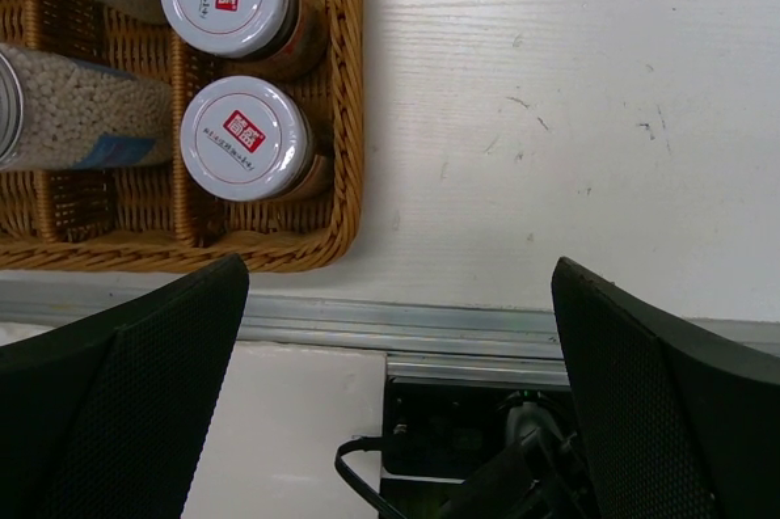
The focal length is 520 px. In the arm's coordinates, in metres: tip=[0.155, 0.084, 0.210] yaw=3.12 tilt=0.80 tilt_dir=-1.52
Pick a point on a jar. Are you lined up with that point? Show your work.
Jar: pixel (231, 0)
Where the gripper would land if lowered straight down: (432, 210)
Gap right in the image ≈ -0.093 m
Gap up in the image ≈ 0.109 m
Image right, in the arm's axes = (cos(yaw), sin(yaw)) = (cos(3.12), sin(3.12)) = (-1.000, 0.022)
Image up, in the arm's axes = (-sin(yaw), cos(yaw)) = (-0.022, -1.000)
Move = gap right * image right + gap up * image up = -0.093 * (-1.000, 0.022) + 0.109 * (-0.022, -1.000) = (0.091, -0.111) m
Goal = tip + move = (0.155, 0.084) + (0.091, -0.111) = (0.246, -0.027) m
Distance to move = sqrt(0.091^2 + (-0.111)^2) = 0.144 m
Lined up (within 0.02 m)? 0.144 >= 0.02, so no
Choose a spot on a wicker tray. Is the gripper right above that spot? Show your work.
Wicker tray: pixel (144, 218)
Where the gripper would land if lowered straight down: (432, 210)
Gap right in the image ≈ -0.203 m
Gap up in the image ≈ -0.008 m
Image right, in the arm's axes = (cos(yaw), sin(yaw)) = (cos(3.12), sin(3.12)) = (-1.000, 0.022)
Image up, in the arm's axes = (-sin(yaw), cos(yaw)) = (-0.022, -1.000)
Move = gap right * image right + gap up * image up = -0.203 * (-1.000, 0.022) + (-0.008) * (-0.022, -1.000) = (0.203, 0.004) m
Goal = tip + move = (0.155, 0.084) + (0.203, 0.004) = (0.358, 0.088) m
Distance to move = sqrt(0.203^2 + 0.004^2) = 0.203 m
Lined up (within 0.02 m)? 0.203 >= 0.02, so no
